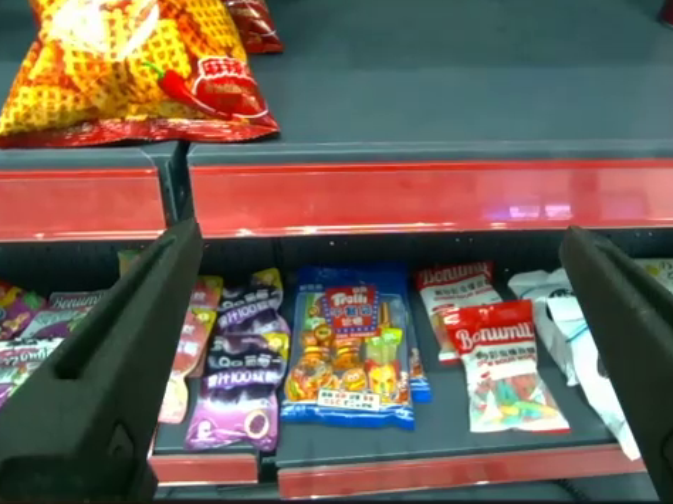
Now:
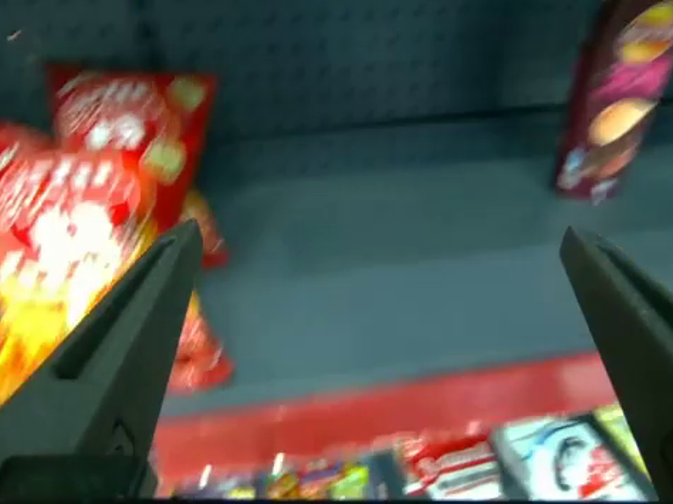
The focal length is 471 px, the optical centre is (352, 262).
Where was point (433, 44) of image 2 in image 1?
out of view
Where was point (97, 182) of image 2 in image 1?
out of view
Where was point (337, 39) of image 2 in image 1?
out of view
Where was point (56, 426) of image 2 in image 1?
on the gripper
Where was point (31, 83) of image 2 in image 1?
out of view
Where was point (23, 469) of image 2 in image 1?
on the gripper
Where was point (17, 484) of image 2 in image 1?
on the gripper
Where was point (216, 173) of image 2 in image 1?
out of view
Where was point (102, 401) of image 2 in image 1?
on the gripper
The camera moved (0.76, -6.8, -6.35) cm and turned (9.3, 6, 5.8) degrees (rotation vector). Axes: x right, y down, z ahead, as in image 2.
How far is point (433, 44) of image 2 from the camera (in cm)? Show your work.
Same point in image 1: out of view, so can't triangulate
Depth by eye ~ 47.1 cm
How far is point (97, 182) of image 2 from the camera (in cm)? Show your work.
Same point in image 1: out of view, so can't triangulate
Depth by eye ~ 31.2 cm
